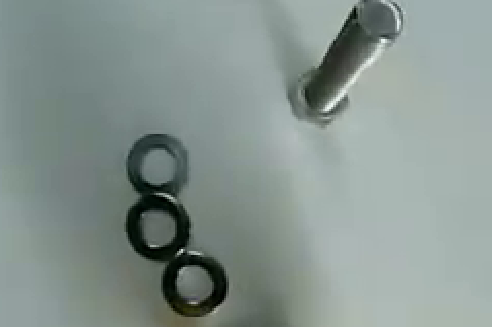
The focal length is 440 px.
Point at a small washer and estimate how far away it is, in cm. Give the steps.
Pixel: (188, 258)
Edges: (169, 260), (217, 308)
Size in the image = √((217 - 169)² + (308 - 260)²) = 68 px
Real size ≈ 2.0 cm
Depth = focal length × real size / size in the image = 440 × 2.0 / 68 = 12.9 cm
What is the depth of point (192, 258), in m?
0.12
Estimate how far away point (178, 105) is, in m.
0.13
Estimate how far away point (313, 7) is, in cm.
13.0
